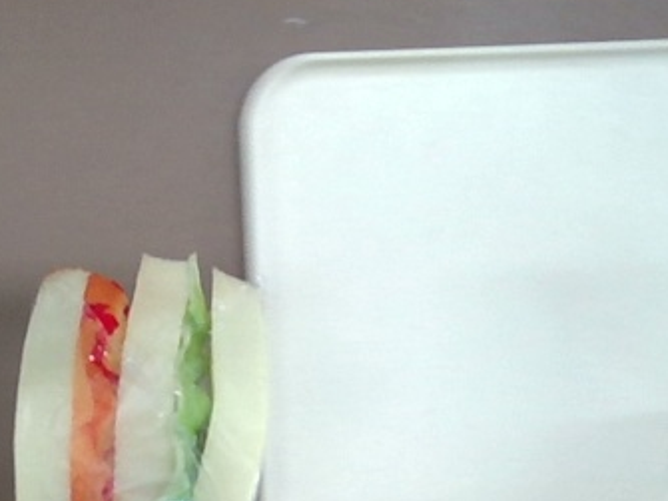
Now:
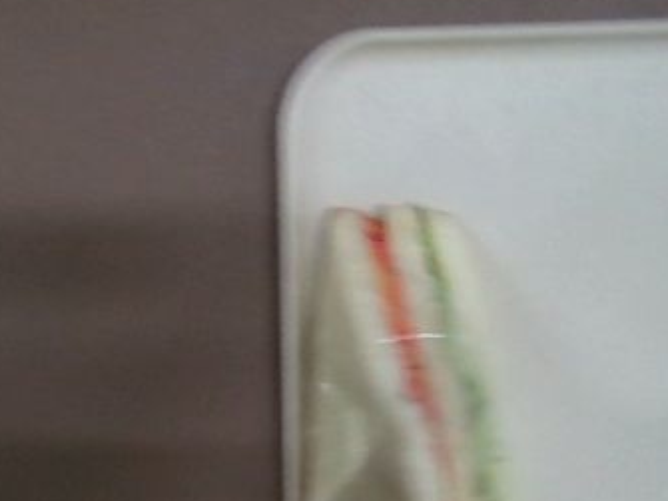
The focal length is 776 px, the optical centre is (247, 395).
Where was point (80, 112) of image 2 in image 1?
[87, 119]
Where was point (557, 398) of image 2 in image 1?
[467, 338]
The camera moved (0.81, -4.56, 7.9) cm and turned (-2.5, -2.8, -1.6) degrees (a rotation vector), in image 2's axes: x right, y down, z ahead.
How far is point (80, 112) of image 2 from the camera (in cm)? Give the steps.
Match in image 1: (87, 119)
Lens distortion: small
Corrected for the turn = (87, 119) rotated by (2.5, 2.8, 1.6) degrees = (132, 79)
Shift in x = 132 − 80 = 52 px
Pixels from centre = 132 − 247 = -115 px
Depth = (focal length × move right − pixels from centre × move ahead) ÷ shift = (776 × 0.81 − (-115) × 7.9) ÷ 52 = (628.56 − (-908.5)) ÷ 52 = 1537.06 ÷ 52 = 29.6 cm
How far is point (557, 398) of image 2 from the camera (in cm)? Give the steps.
Match in image 1: (467, 338)
Lens distortion: small
Corrected for the turn = (467, 338) rotated by (2.5, 2.8, 1.6) degrees = (512, 310)
Shift in y = 310 − 398 = -88 px
Pixels from centre = 310 − 395 = -85 px
Depth = (focal length × move down − pixels from centre × move ahead) ÷ shift = (776 × (-4.56) − (-85) × 7.9) ÷ (-88) = (-3538.56 − (-671.5)) ÷ (-88) = -2867.06 ÷ (-88) = 32.6 cm
